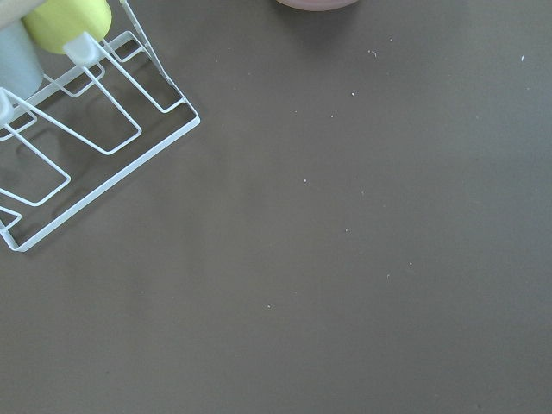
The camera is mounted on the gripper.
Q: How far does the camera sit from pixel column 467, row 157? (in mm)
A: Around 421 mm.
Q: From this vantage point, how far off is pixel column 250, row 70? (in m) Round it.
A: About 0.44 m from the camera.
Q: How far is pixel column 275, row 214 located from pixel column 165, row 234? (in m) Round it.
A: It comes to 0.11 m.
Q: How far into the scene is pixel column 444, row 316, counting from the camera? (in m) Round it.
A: The depth is 0.39 m.
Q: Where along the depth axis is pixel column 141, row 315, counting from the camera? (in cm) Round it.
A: 39 cm from the camera.
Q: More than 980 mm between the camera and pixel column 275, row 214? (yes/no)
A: No.
